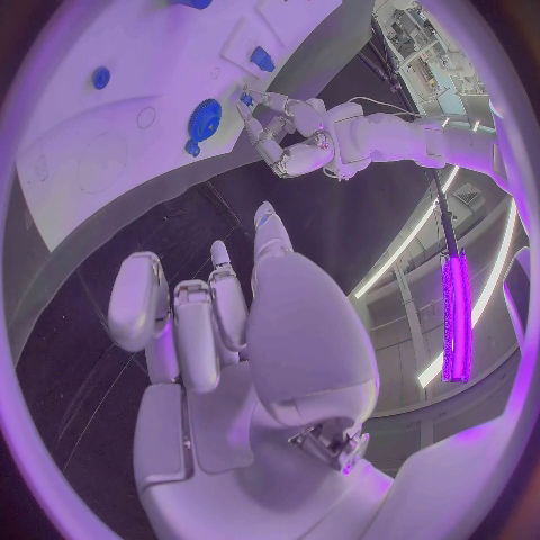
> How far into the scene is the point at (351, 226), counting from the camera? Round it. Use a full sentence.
The camera sees the point at (351, 226) at a depth of 81 cm.
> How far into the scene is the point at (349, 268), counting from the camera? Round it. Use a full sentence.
The camera sees the point at (349, 268) at a depth of 96 cm.
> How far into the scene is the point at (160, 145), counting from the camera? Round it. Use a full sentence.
The camera sees the point at (160, 145) at a depth of 15 cm.
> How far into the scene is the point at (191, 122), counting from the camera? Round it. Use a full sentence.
The camera sees the point at (191, 122) at a depth of 17 cm.
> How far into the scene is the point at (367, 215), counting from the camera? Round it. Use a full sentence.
The camera sees the point at (367, 215) at a depth of 75 cm.
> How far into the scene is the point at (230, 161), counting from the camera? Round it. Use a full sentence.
The camera sees the point at (230, 161) at a depth of 40 cm.
